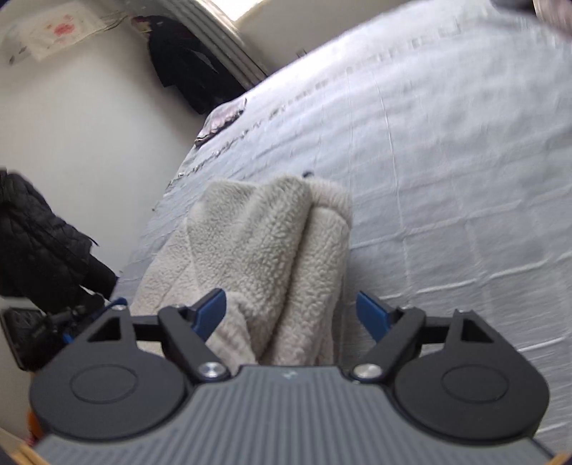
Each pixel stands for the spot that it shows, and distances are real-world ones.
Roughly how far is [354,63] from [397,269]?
72.3 centimetres

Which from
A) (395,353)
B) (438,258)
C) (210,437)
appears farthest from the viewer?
(438,258)

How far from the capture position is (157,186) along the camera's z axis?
1704mm

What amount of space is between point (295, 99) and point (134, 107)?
1.55 m

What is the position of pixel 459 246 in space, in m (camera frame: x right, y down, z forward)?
(0.166, 0.015, 0.218)

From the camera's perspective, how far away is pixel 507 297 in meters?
0.16

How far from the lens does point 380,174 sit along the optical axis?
338mm

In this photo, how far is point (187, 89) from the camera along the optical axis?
192.1 centimetres

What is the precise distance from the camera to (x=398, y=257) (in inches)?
9.80

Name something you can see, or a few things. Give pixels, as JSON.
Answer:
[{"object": "black jacket", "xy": [39, 236]}]

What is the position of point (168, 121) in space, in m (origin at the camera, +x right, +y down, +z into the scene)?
(-0.981, -0.904, 1.878)

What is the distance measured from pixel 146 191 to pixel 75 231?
0.85 m

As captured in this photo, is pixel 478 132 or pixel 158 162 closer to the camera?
pixel 478 132

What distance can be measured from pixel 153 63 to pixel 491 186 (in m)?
2.42

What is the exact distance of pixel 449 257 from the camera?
0.22 m

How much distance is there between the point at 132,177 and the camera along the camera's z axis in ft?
5.08

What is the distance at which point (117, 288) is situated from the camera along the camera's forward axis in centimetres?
78.9

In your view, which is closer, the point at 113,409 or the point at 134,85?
the point at 113,409
